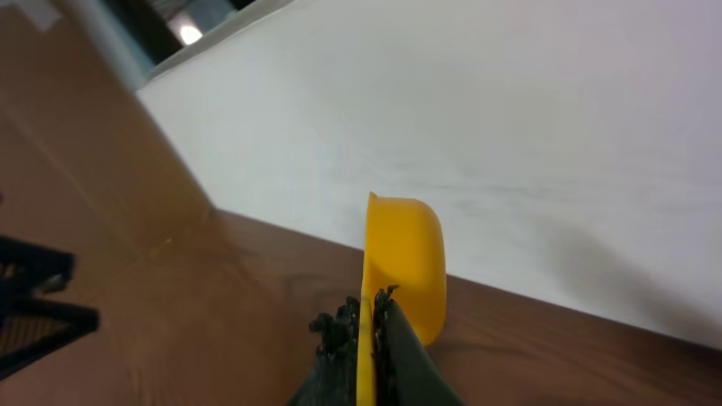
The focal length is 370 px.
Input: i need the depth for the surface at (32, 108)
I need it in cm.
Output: I'd say 74.6 cm.
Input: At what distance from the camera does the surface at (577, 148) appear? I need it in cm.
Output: I'd estimate 26.6 cm.
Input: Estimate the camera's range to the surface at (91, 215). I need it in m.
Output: That's 0.826 m.
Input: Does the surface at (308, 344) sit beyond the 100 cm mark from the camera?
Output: no
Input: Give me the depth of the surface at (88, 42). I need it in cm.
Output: The surface at (88, 42) sits about 79.8 cm away.
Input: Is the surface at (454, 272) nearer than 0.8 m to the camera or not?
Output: yes
